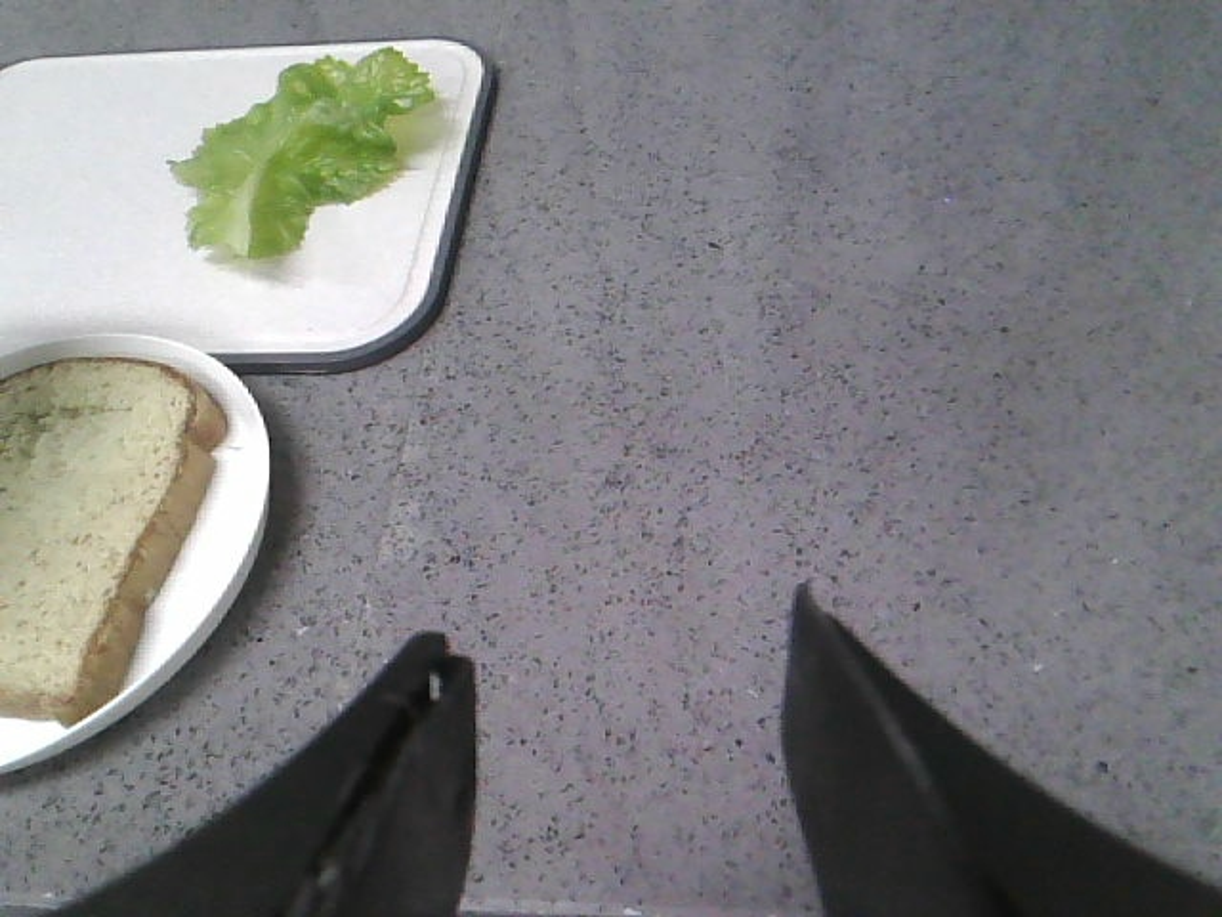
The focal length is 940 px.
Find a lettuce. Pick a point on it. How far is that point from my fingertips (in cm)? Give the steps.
Where the fingertips would meet: at (628, 695), depth ~ 11.7 cm
Lettuce: at (312, 148), depth ~ 45.7 cm
Ahead = object depth - fingertip depth = 45.7 - 11.7 = 34.0 cm
Right of the fingertips ~ -14.4 cm
Down from the fingertips ~ -17.1 cm
Distance = sqrt(ahead**2 + right**2 + down**2) = sqrt(34.0**2 + (-14.4)**2 + (-17.1)**2) = 40.7 cm
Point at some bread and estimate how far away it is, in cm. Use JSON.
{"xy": [107, 438], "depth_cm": 35.1}
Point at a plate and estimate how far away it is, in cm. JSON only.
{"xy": [218, 553], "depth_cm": 33.3}
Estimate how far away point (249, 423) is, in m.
0.363
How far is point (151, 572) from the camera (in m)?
0.324
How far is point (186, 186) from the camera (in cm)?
47.7
